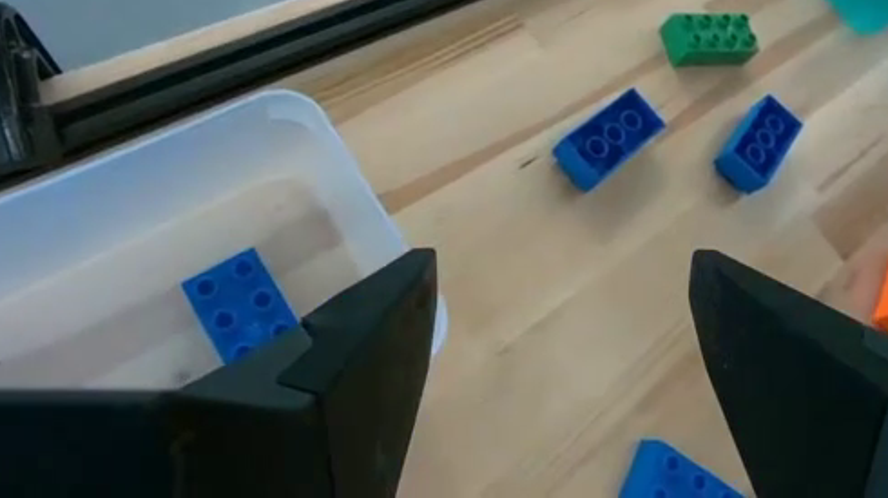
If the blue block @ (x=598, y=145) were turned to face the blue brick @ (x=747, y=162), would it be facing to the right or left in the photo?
right
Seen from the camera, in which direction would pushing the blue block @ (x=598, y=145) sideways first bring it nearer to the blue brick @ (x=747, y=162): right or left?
right
